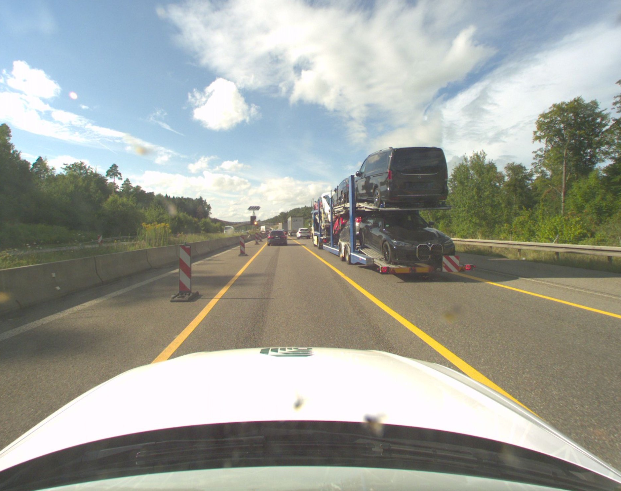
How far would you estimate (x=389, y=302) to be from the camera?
6765mm

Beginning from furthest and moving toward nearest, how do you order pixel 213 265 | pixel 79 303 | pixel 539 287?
pixel 213 265 > pixel 539 287 > pixel 79 303

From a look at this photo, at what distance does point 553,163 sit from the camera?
70.2 m

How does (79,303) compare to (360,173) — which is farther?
(360,173)

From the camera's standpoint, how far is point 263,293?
7.60 metres

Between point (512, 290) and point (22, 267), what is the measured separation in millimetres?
10878

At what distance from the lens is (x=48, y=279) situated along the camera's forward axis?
277 inches

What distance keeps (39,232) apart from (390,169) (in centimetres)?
4344

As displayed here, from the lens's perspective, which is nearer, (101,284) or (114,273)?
(101,284)

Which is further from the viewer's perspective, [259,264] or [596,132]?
[596,132]

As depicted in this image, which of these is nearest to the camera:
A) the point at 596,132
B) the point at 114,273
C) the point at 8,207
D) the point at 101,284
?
the point at 101,284

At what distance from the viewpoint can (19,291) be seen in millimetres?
6184

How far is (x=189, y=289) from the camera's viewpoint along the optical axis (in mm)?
7162

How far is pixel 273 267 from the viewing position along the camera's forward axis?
1259cm

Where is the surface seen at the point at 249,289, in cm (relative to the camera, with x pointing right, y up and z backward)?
(-161, -110, -816)

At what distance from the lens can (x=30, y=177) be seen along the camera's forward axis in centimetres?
5197

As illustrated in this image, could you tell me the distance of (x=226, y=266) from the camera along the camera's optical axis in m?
13.3

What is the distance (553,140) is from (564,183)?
30.2 feet

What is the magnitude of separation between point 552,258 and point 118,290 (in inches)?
575

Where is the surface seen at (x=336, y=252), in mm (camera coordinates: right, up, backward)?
(1215, -333, -16252)

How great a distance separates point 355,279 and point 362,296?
215 centimetres

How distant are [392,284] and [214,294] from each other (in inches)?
180

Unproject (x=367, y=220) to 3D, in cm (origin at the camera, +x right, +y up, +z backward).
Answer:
(204, 93, -1204)
